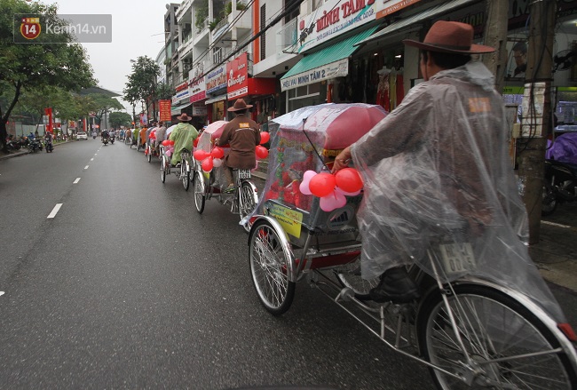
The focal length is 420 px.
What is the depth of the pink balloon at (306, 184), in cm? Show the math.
Edges: (310, 170), (305, 194)
Real span ≈ 16.9 cm
Span in pixels = sqrt((310 - 305)^2 + (194 - 170)^2) = 25 px
Depth = focal length * real span / span in pixels = 420 * 16.9 / 25 = 283.9 cm
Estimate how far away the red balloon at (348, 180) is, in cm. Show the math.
Edges: (335, 180), (362, 180)
Real span ≈ 15.8 cm
Span in pixels = 362 - 335 = 27 px
Depth = focal length * real span / span in pixels = 420 * 15.8 / 27 = 245.8 cm
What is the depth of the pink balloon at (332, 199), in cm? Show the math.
Edges: (320, 207), (344, 195)
Real span ≈ 17.7 cm
Span in pixels = sqrt((344 - 320)^2 + (207 - 195)^2) = 27 px
Depth = focal length * real span / span in pixels = 420 * 17.7 / 27 = 275.3 cm
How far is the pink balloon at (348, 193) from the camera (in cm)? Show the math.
Edges: (334, 190), (359, 194)
Real span ≈ 15.9 cm
Span in pixels = sqrt((359 - 334)^2 + (194 - 190)^2) = 25 px
Depth = focal length * real span / span in pixels = 420 * 15.9 / 25 = 267.1 cm
